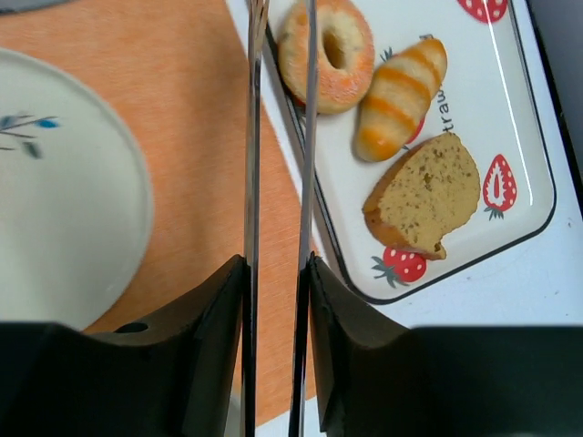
> Would a person carrying the plate @ <77, 205> over to the bagel @ <344, 35> have to move it toward the right or the left side of the photo?
right
> I need the image direction: is the plate @ <77, 205> up or down from the bagel @ <344, 35> in this shot?
down
